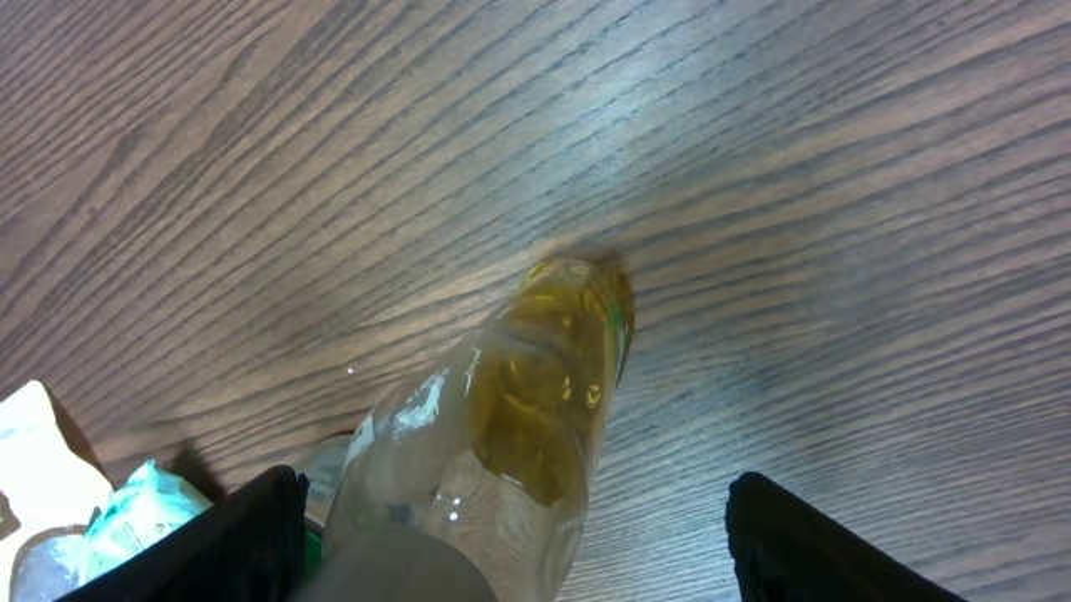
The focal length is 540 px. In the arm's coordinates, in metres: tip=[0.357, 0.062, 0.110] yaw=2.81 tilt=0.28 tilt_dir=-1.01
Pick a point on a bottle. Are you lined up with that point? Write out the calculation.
Bottle: pixel (474, 448)
Going straight down, the gripper lands at: (529, 497)
Error right in the image ≈ -0.008 m
Error up in the image ≈ 0.013 m
Image right, in the arm's axes = (cos(yaw), sin(yaw)) = (cos(2.81), sin(2.81)) = (-0.946, 0.326)
Image up, in the arm's axes = (-sin(yaw), cos(yaw)) = (-0.326, -0.946)
Move = error right · image right + error up · image up = -0.008 · (-0.946, 0.326) + 0.013 · (-0.326, -0.946) = (0.003, -0.015) m
Target = tip + move = (0.357, 0.062) + (0.003, -0.015) = (0.360, 0.047) m
Distance to move = √(0.003² + (-0.015)²) = 0.015 m
Lined up (within 0.02 m)? 0.015 < 0.02, so yes
